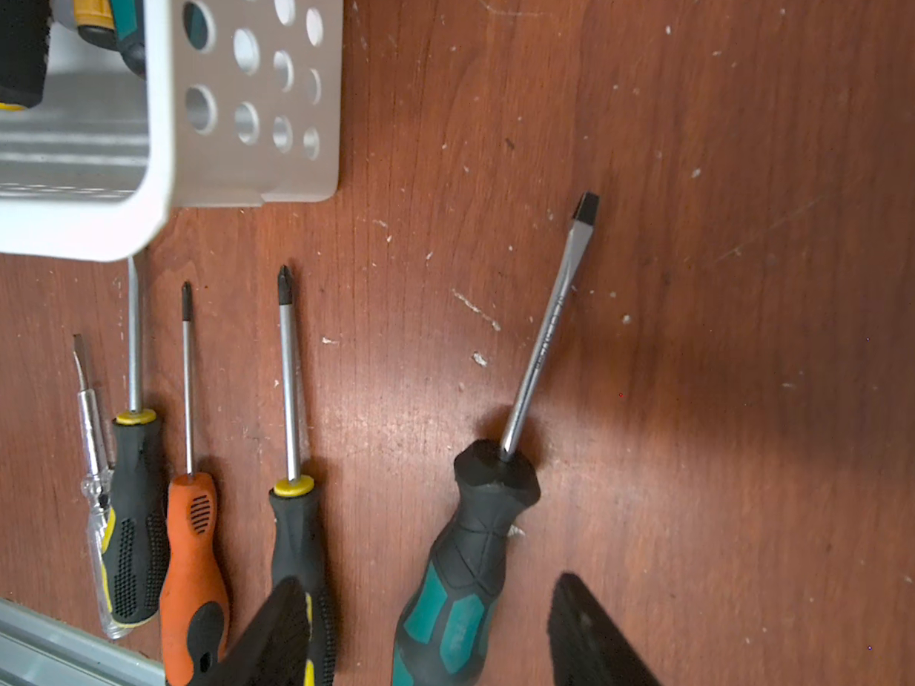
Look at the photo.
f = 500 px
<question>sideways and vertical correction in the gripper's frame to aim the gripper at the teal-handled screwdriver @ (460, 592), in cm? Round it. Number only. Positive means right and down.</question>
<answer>1, 5</answer>
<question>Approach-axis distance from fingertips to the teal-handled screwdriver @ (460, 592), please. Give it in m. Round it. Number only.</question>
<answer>0.04</answer>
